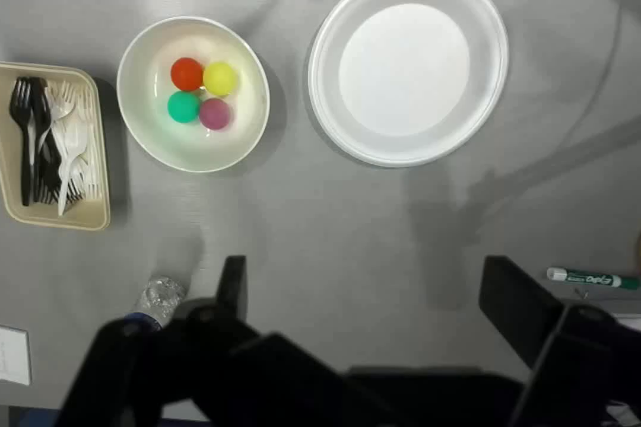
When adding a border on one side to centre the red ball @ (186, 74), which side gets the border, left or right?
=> left
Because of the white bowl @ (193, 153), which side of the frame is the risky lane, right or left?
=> left
